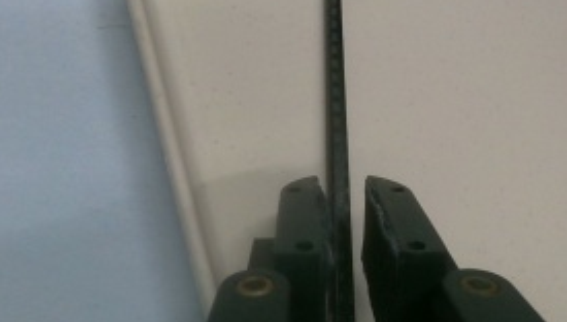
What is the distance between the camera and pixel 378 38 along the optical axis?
151mm

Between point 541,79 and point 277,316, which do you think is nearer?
point 277,316

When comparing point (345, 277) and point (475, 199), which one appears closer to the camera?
point (345, 277)

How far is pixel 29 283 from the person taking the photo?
0.092 meters

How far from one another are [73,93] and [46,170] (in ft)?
0.068

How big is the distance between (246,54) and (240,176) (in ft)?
0.124

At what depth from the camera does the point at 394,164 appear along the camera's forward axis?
5.21 inches

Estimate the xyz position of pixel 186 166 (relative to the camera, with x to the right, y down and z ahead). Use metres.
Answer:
(-0.023, 0.001, 0.110)

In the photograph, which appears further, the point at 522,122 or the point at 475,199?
the point at 522,122

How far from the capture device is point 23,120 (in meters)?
0.106

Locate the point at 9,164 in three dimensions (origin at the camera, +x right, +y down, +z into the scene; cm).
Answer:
(-6.0, 0.1, 10.1)

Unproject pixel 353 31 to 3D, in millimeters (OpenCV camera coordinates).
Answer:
(23, -42, 148)

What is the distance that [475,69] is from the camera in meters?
0.161

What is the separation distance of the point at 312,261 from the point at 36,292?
0.198 ft

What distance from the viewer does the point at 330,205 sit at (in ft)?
0.334

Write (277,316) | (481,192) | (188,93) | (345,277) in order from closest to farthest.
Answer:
(277,316) → (345,277) → (188,93) → (481,192)

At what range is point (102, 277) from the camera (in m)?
0.097

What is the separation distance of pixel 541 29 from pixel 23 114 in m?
0.189

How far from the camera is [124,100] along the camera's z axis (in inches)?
4.54

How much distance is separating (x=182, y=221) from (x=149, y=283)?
0.016m

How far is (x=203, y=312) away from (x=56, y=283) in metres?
0.031

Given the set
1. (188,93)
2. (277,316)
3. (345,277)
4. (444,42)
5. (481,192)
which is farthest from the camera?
(444,42)

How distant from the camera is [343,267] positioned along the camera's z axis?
0.095m
